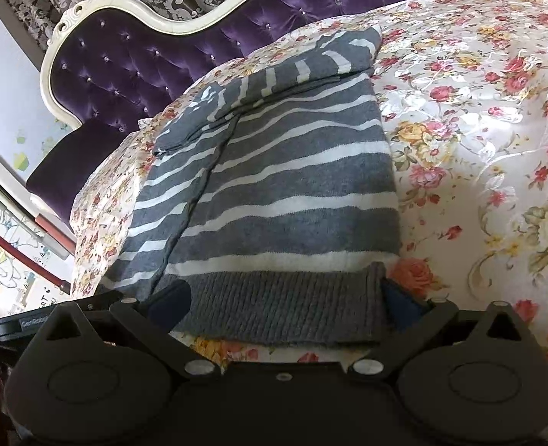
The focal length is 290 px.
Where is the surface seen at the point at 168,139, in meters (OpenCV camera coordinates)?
(-0.155, -0.120, 0.383)

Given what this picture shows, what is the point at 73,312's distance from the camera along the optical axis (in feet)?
0.232

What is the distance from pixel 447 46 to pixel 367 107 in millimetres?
140

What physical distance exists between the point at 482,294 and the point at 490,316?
0.044 meters

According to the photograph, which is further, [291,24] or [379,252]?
[291,24]

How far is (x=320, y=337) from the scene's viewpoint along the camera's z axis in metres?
0.128

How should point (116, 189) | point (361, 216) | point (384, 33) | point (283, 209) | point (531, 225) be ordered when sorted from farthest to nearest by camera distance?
point (116, 189) → point (384, 33) → point (283, 209) → point (361, 216) → point (531, 225)

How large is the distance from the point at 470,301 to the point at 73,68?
3.498 feet

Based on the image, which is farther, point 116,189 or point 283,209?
point 116,189

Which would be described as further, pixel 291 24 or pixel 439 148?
pixel 291 24

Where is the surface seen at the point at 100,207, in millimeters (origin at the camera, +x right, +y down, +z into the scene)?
(-353, -30, 504)

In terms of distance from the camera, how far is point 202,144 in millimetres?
327

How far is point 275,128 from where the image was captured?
25.4cm

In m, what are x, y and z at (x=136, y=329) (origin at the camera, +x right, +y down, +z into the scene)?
(-0.039, 0.030, 0.070)

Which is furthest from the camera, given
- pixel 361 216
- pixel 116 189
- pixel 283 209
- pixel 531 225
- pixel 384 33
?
pixel 116 189

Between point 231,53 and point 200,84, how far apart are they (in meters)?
0.114

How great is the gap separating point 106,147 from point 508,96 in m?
0.951

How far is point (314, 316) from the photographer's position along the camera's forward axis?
137 mm

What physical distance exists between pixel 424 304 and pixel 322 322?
0.057 metres

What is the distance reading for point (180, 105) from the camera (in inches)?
24.46

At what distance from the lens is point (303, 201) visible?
0.588ft

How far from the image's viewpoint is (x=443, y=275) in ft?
0.386

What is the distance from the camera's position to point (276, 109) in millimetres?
276
